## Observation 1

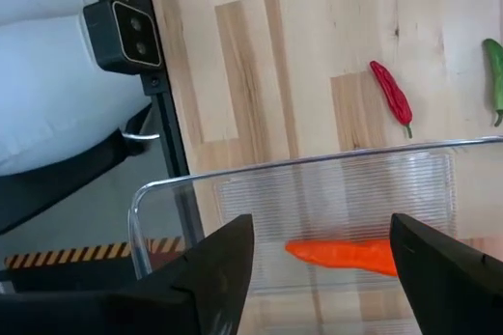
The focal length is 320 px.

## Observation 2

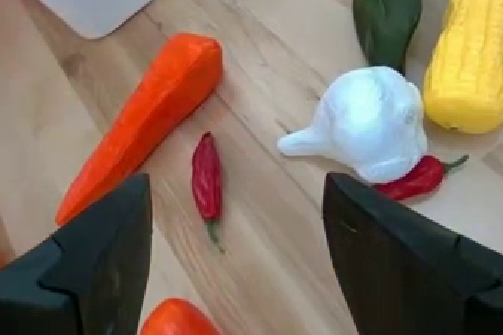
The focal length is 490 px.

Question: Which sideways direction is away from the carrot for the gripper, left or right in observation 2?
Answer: Right.

